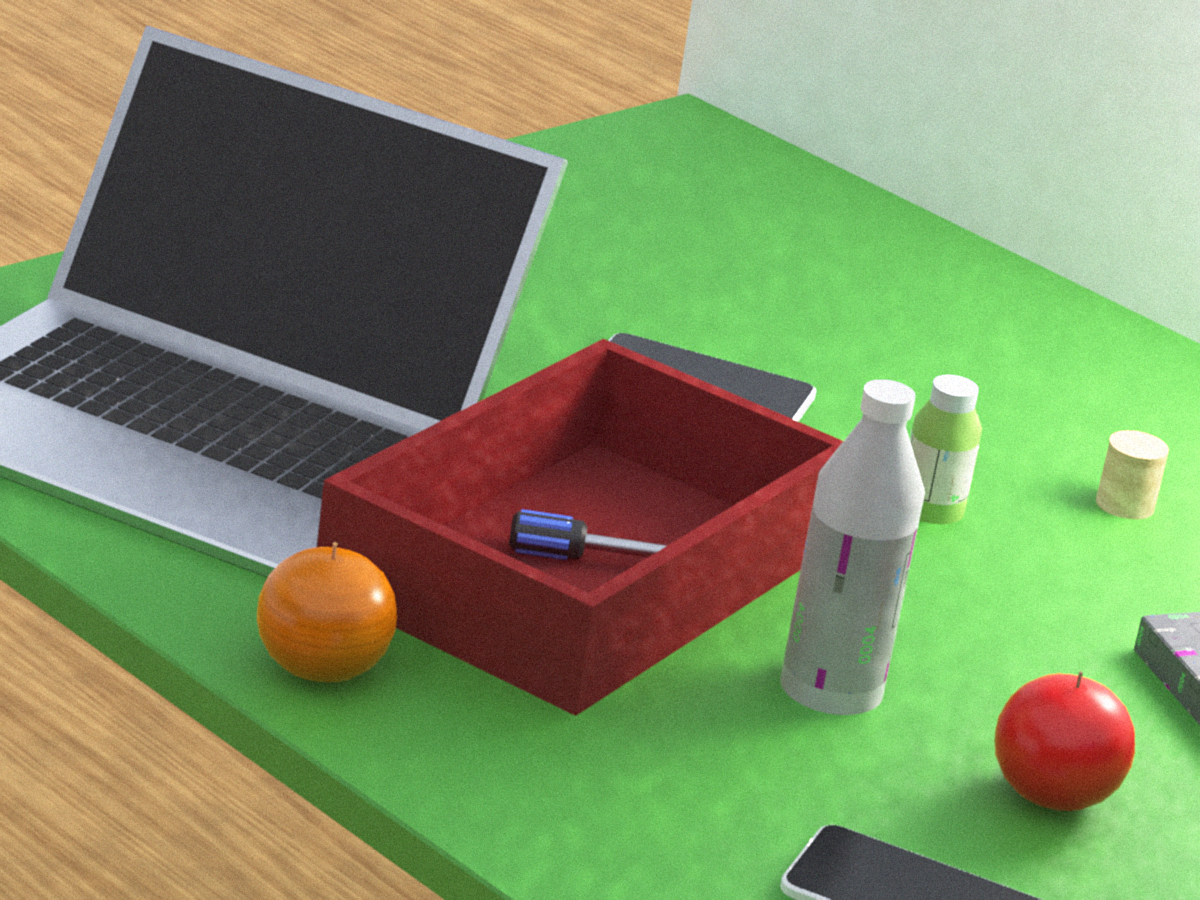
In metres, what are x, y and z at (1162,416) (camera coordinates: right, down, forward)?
(0.408, -0.024, 2.505)

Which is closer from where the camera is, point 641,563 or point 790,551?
point 641,563

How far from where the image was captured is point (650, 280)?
2.593 m

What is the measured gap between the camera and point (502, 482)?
88.68 inches

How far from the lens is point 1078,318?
263.9 centimetres

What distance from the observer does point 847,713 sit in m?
2.075

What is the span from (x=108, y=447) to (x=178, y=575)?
0.145 metres

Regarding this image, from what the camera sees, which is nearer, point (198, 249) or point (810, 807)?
point (810, 807)

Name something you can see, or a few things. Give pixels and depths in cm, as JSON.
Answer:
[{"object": "bottle", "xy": [856, 561], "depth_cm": 202.6}, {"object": "laptop", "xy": [262, 299], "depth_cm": 234.9}]

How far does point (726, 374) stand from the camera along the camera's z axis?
2449mm

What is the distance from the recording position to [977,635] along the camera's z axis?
2183 millimetres

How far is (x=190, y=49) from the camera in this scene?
2392 mm

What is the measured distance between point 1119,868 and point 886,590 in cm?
21.3

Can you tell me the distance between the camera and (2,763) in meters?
3.543

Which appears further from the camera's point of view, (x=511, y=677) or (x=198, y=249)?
(x=198, y=249)

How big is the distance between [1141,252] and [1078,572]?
44.9 centimetres

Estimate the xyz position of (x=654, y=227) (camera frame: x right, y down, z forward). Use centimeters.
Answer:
(4.2, -17.3, 268.2)

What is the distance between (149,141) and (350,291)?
18.9cm
